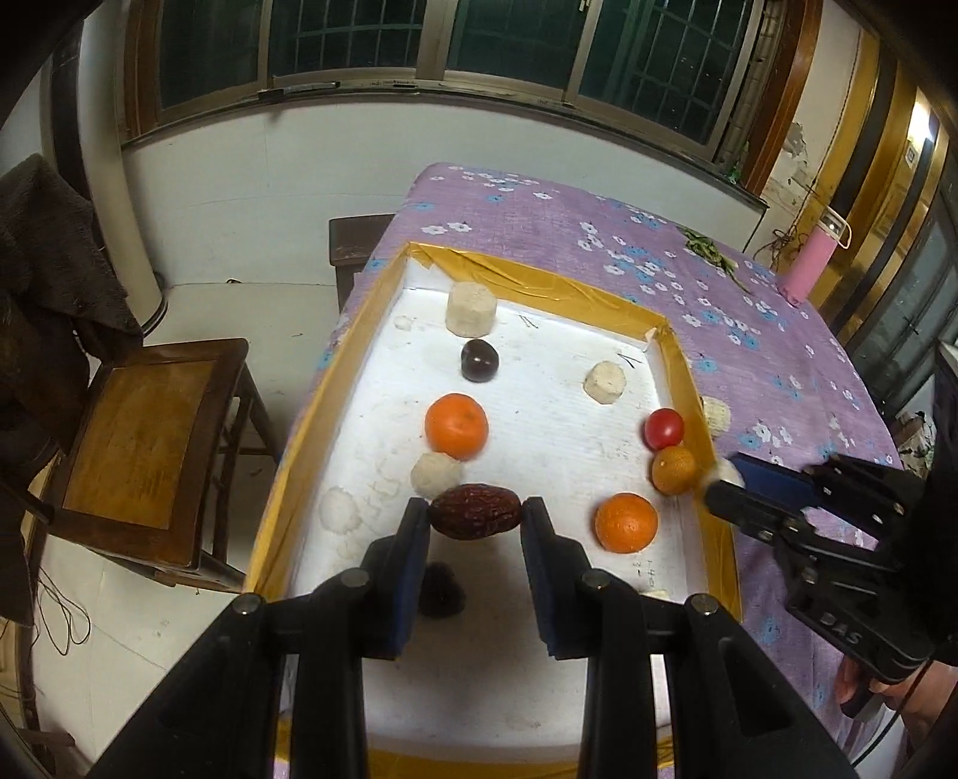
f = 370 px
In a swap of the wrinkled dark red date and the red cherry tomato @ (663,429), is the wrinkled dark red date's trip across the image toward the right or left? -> right
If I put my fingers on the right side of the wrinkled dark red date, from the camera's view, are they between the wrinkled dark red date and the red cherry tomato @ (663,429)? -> yes
